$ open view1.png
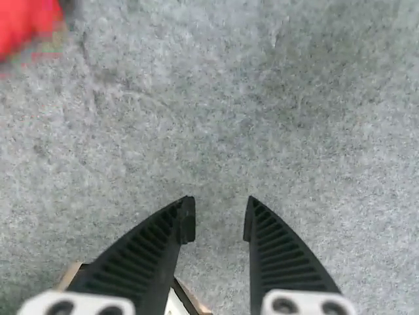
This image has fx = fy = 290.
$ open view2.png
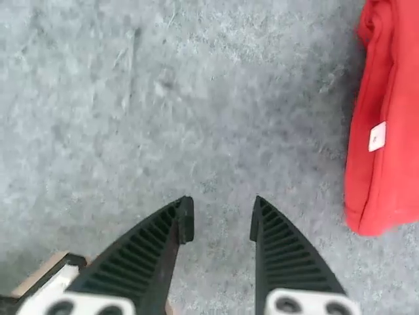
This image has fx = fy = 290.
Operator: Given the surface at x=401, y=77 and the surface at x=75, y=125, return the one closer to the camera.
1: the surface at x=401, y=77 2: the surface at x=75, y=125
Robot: 1
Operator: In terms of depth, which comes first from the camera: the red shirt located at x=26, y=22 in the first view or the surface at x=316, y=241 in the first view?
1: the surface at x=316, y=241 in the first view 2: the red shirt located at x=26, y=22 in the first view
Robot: 2
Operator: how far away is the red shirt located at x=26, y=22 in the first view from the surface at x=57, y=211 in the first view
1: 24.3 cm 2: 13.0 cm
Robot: 2
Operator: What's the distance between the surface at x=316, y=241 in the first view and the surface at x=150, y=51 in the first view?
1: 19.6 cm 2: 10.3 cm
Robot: 1
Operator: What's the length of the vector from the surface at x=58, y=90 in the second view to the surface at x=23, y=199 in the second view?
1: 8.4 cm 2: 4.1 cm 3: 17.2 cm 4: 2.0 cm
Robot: 1
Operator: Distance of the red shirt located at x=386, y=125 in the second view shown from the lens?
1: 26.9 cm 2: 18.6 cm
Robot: 2
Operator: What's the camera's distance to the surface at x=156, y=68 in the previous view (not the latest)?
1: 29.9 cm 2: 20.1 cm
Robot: 2
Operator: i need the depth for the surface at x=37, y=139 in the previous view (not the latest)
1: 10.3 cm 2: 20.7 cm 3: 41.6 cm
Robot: 2
